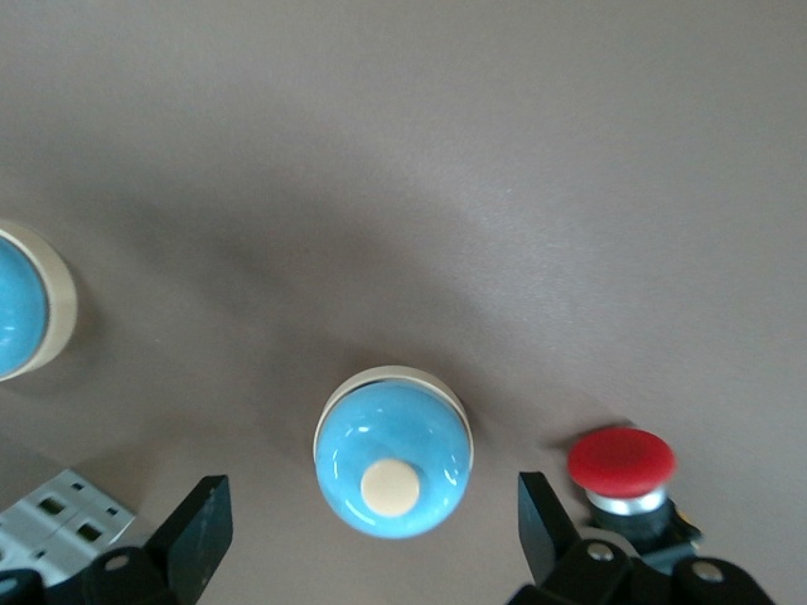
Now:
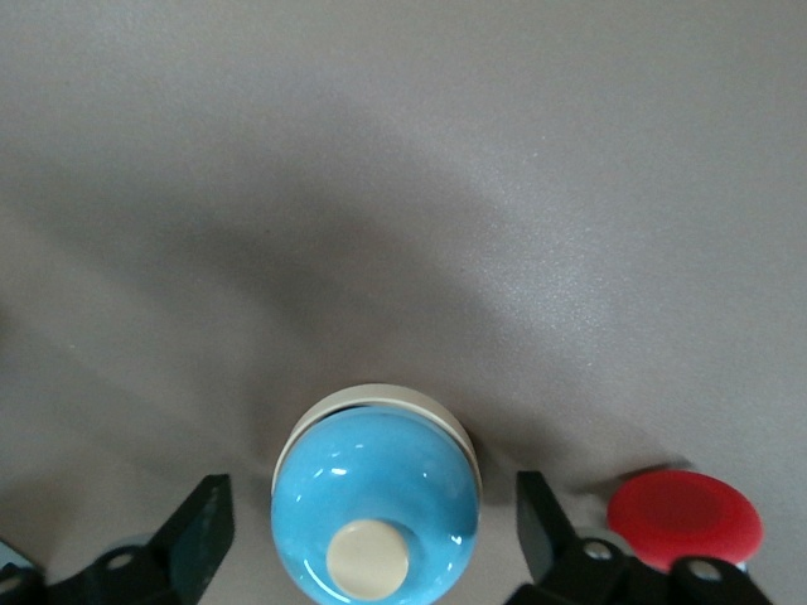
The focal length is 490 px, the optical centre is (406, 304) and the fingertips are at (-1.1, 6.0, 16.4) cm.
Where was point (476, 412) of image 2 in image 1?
[466, 385]
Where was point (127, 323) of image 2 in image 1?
[199, 321]
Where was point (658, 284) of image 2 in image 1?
[605, 286]
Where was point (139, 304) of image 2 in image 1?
[207, 306]
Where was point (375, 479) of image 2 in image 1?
[392, 432]
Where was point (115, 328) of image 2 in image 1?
[189, 325]
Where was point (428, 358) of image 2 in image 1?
[429, 345]
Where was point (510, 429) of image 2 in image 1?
[492, 397]
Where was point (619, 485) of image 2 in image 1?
[578, 441]
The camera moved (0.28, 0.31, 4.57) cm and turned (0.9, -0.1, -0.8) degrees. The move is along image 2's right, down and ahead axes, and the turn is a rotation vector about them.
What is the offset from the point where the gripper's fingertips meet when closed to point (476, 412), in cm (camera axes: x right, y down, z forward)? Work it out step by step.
Same point in image 1: (466, 385)
Lens distortion: small
With the camera's turn undone = (466, 385) rotated by (-0.9, 0.1, 0.8) degrees = (466, 394)
Shift in y = 394 - 412 = -18 px
Pixels from centre = 394 - 304 = 90 px
Depth = (focal length * move down - pixels from centre * move ahead) / shift = (490 * 0.31 - 90 * 4.57) / (-18) = (151.9 - 411.3) / (-18) = -259.4 / (-18) = 14.4 cm
Right of the camera = (x - centre x) * depth / focal length = (476 - 406) * 14.4 / 490 = 2.1 cm
Down from the camera = (y - centre y) * depth / focal length = (412 - 304) * 14.4 / 490 = 3.2 cm
From the fingertips = (right, down, depth) - fingertips = (2.1, 3.2, 14.4) - (-1.1, 6.0, 16.4) = (3.2, -2.8, -2.0) cm
Between the fingers? no
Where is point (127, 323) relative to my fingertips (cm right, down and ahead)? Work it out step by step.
Same point in image 1: (199, 321)
Lens distortion: small
With the camera's turn undone = (199, 321) rotated by (-0.9, 0.1, 0.8) degrees = (200, 326)
Shift in x = 200 - 127 = 73 px
Pixels from centre = 200 - 406 = -206 px
Depth = (focal length * move right - pixels from centre * move ahead) / shift = (490 * 0.28 - (-206) * 4.57) / 73 = (137.2 - (-941.42)) / 73 = 1078.62 / 73 = 14.8 cm
Right of the camera = (x - centre x) * depth / focal length = (127 - 406) * 14.8 / 490 = -8.4 cm
Down from the camera = (y - centre y) * depth / focal length = (323 - 304) * 14.8 / 490 = 0.6 cm
From the fingertips = (right, down, depth) - fingertips = (-8.4, 0.6, 14.8) - (-1.1, 6.0, 16.4) = (-7.3, -5.4, -1.6) cm
Between the fingers? no
